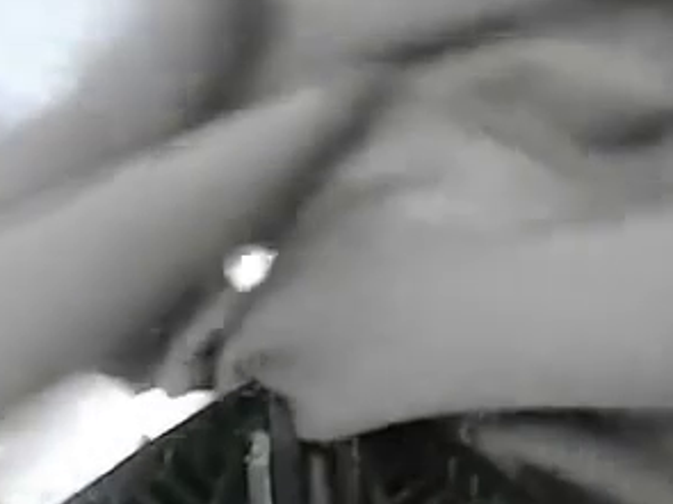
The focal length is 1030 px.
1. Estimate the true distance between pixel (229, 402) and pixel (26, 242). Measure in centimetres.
3.4 centimetres
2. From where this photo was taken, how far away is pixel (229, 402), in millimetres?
133 millimetres
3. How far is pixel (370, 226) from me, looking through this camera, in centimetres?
13.8 centimetres
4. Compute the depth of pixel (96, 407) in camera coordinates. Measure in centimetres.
14.3 centimetres
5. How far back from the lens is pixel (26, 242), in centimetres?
13.6 centimetres
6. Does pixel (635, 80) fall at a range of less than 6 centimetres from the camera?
no
